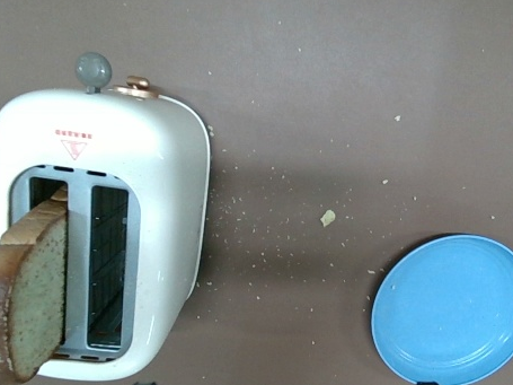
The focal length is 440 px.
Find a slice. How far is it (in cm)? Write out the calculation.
Position in the image: (17, 291)
Endpoints: (15, 382), (21, 219)
Size in pixels = sqrt((21 - 15)^2 + (382 - 219)^2) = 163 px
True size: about 10.3 cm
Distance from the camera = focal length * true size / size in pixels = 440 * 10.3 / 163 = 27.8 cm
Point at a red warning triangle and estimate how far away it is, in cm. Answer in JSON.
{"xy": [76, 147], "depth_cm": 29.3}
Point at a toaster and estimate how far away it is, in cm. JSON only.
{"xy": [125, 147], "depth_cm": 29.7}
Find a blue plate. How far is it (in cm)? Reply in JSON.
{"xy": [453, 306], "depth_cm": 52.9}
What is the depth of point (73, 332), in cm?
33.3
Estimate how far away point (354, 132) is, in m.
0.47
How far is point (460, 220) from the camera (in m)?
0.51
